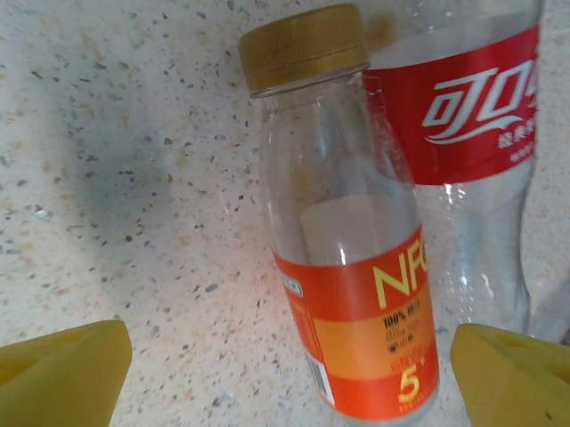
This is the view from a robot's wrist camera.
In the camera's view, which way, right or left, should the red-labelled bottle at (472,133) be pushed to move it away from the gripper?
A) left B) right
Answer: B
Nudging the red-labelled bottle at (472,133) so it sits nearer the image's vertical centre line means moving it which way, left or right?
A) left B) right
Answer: A
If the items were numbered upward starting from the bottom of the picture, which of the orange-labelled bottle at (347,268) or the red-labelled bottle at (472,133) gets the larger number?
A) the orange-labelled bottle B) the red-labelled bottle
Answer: B
